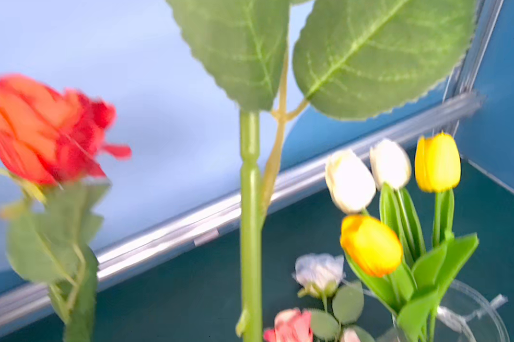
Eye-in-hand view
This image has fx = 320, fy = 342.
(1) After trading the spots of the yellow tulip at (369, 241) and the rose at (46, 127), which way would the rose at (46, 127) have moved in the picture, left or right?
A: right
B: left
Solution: A
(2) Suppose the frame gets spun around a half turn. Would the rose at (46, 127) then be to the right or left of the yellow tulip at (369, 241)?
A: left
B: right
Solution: B
